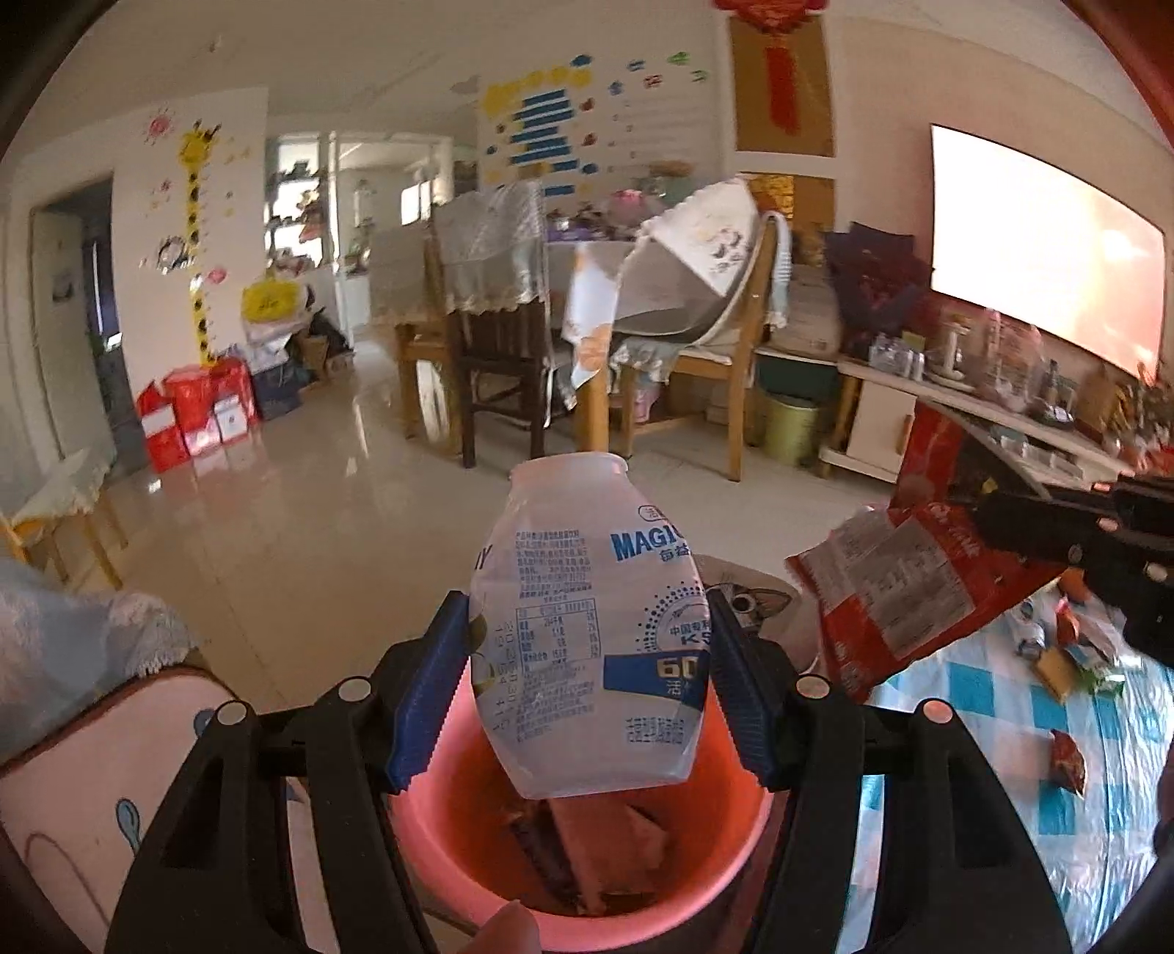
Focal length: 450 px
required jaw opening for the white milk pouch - 5.5 cm
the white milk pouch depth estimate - 9.6 cm
